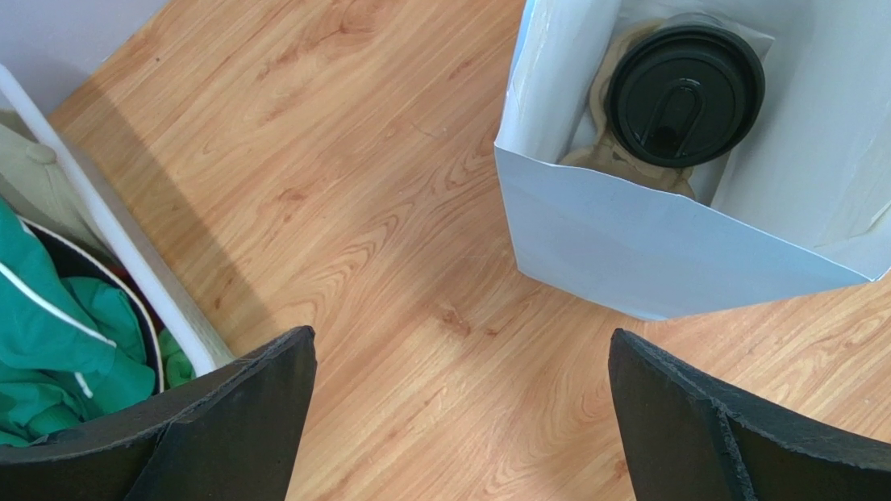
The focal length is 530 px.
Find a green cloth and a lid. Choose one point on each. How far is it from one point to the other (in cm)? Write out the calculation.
Green cloth: at (17, 352), depth: about 29.9 cm
Lid: at (687, 81), depth: about 30.4 cm
Gap across the image: about 41.9 cm
Depth gap = 30.4 - 29.9 = 0.5 cm
Distance = sqrt(gap across the image^2 + depth gap^2) = sqrt(41.9^2 + 0.5^2) = 41.9 cm
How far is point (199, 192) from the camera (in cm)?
47.2
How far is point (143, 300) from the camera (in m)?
0.361
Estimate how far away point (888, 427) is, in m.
0.370
